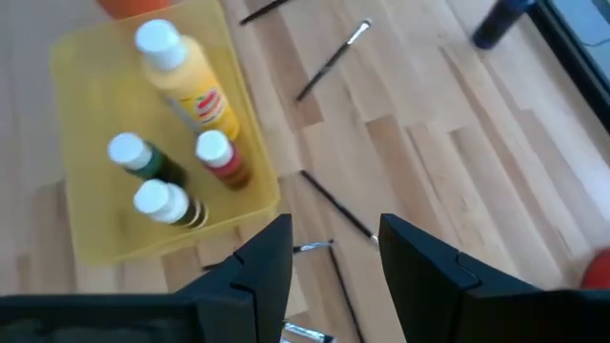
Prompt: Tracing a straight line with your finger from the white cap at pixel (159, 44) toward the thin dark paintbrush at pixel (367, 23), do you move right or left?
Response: right

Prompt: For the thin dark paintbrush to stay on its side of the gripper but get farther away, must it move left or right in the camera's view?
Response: right

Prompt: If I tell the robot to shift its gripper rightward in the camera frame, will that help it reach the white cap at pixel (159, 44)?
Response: no

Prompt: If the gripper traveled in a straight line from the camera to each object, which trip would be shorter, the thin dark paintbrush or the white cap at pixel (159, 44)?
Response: the white cap

